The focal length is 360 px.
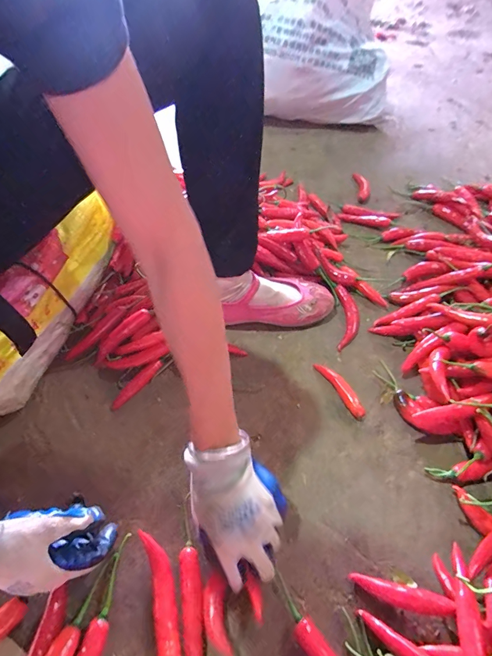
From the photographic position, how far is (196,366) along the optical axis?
33.6 centimetres

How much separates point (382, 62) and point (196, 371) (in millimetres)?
1022

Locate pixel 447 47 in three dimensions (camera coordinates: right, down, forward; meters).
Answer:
(0.763, -1.060, 1.348)

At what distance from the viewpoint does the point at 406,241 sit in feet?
2.216

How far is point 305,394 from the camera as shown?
0.514 metres

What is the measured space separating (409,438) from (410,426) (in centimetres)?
1.7

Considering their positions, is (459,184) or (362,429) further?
(459,184)

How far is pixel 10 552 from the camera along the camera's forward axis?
0.306 m

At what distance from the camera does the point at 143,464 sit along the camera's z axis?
0.466 m

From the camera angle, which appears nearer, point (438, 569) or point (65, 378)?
point (438, 569)

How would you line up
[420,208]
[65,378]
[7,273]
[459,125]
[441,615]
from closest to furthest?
[441,615] → [7,273] → [65,378] → [420,208] → [459,125]

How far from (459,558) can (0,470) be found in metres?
0.559

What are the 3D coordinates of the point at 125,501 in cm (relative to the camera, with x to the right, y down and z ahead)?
(-14.9, 21.5, 44.2)

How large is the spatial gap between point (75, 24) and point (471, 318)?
20.52 inches

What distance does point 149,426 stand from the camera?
49.3 cm

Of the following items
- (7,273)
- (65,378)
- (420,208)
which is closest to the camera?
(7,273)

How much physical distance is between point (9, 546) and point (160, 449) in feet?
0.633

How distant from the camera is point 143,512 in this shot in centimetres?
43.5

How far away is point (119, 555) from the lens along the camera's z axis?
40.1 centimetres

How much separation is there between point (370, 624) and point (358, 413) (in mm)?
224

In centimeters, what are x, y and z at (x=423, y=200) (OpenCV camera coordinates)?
(37.7, -27.0, 75.6)

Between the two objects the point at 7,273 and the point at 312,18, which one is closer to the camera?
the point at 7,273

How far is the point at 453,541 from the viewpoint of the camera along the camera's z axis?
0.412 metres
